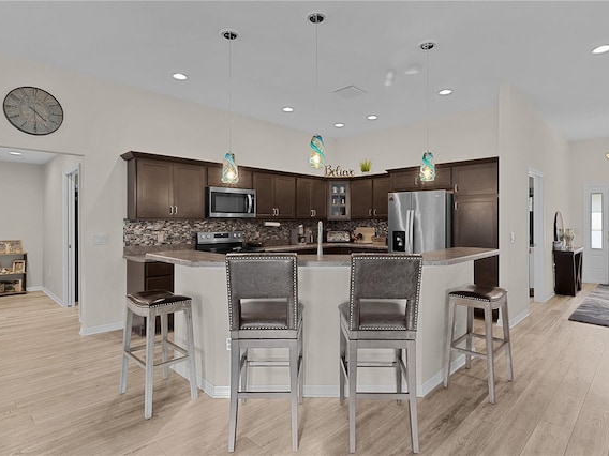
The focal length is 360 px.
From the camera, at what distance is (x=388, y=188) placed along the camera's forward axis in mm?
6074

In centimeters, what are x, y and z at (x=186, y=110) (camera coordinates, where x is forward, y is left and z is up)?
(516, 165, 164)

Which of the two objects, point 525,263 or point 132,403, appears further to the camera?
point 525,263

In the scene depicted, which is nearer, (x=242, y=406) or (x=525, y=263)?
(x=242, y=406)

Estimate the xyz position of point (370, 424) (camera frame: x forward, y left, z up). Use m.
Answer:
(2.35, -0.43, -1.28)

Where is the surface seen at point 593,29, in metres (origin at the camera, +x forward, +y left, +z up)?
(3.10, -2.54, 1.75)

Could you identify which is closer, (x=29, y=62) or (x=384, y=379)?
(x=384, y=379)

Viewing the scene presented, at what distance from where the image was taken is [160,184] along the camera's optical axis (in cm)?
460

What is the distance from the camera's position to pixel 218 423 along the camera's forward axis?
94.7 inches

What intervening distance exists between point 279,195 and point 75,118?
9.38ft

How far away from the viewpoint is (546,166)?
228 inches

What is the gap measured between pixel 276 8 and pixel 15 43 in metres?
2.63

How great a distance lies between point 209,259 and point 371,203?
13.5 ft

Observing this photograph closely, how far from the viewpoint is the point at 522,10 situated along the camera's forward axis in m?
2.82

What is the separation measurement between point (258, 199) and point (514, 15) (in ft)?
12.8

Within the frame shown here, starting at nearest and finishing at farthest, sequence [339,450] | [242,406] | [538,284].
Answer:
[339,450], [242,406], [538,284]

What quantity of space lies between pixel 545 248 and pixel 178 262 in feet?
18.7

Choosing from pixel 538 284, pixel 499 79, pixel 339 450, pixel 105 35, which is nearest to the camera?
pixel 339 450

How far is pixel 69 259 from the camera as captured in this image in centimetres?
575

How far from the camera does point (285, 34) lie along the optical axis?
328cm

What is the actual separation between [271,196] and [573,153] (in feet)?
21.1

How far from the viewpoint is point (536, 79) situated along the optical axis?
4204 millimetres

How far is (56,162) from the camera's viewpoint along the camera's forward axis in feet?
20.6
